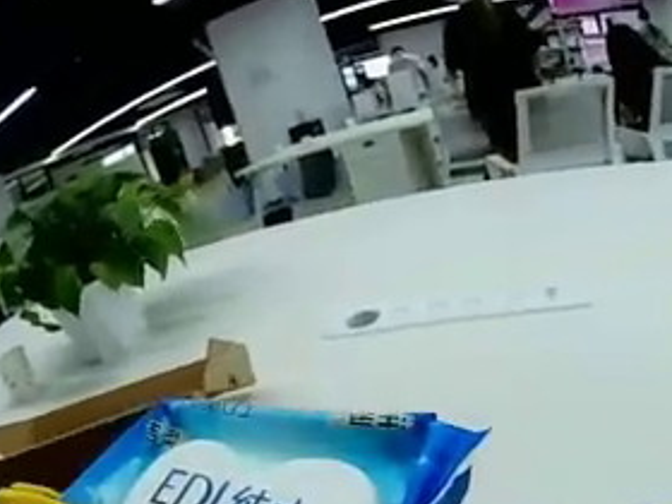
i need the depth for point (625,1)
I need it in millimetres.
Approximately 2635mm.

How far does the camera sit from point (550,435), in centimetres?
It's roughly 30.9cm from the lens.

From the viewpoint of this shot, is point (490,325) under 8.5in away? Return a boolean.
False

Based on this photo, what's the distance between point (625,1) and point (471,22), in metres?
About 1.198m apart.

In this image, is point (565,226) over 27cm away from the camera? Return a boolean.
True

